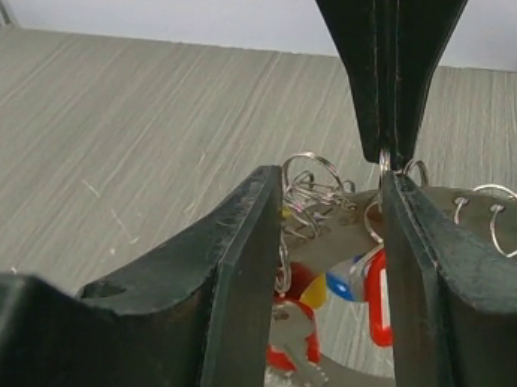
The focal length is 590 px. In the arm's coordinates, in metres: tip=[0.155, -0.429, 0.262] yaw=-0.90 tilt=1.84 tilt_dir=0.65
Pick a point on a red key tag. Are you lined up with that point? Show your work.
Red key tag: at (375, 283)
Where the gripper would land if it went straight down: (329, 179)
Error right in the image ≈ 0.011 m
Error up in the image ≈ 0.006 m (as if seen from straight overhead; perspective puts the point's pixel below the landing spot)
Image right, in the arm's axes = (cos(yaw), sin(yaw)) = (cos(-0.90), sin(-0.90)) = (0.622, -0.783)
Image up, in the arm's axes = (-sin(yaw), cos(yaw)) = (0.783, 0.622)
Move = error right × image right + error up × image up = 0.011 × (0.622, -0.783) + 0.006 × (0.783, 0.622) = (0.012, -0.005) m
New position = tip + move = (0.155, -0.429) + (0.012, -0.005) = (0.167, -0.434) m
Length of the move = √(0.012² + (-0.005)²) = 0.013 m
Lined up (within 0.02 m)? 0.013 < 0.02, so yes
